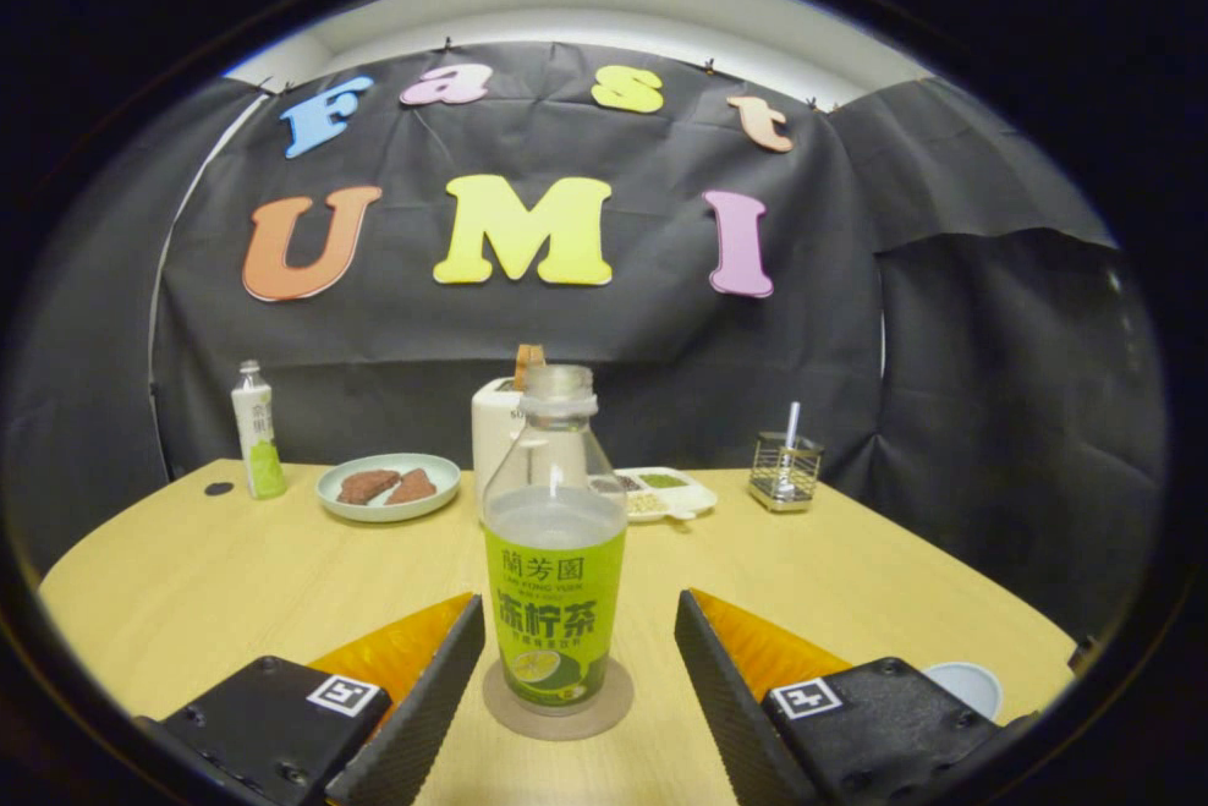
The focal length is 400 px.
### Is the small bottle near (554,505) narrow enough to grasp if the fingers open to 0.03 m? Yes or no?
No.

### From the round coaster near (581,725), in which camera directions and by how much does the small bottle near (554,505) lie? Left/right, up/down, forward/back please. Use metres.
Left by 0.009 m, then up by 0.155 m, then back by 0.019 m.

